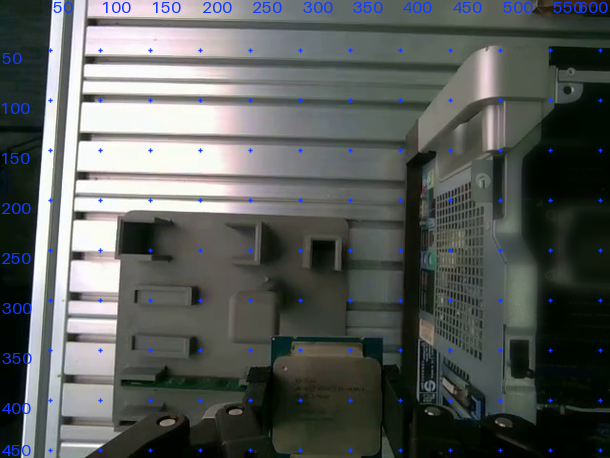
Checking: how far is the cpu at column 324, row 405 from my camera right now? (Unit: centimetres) 14.7 cm.
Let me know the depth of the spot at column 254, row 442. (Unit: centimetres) 9.2 cm.
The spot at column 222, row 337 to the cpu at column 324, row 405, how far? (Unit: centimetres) 23.0 cm.
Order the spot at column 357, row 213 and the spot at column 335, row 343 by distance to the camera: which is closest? The spot at column 335, row 343.
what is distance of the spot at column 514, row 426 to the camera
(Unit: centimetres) 10.4 cm.
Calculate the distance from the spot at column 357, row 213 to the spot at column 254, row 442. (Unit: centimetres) 29.5 cm.
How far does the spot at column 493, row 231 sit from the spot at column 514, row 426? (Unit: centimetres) 13.2 cm.
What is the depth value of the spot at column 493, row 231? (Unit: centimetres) 21.4 cm.
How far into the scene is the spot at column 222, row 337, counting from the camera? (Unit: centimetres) 35.9 cm.
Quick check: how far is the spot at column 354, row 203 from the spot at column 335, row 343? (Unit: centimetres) 22.9 cm.
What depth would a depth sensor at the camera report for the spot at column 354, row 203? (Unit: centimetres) 37.2 cm.
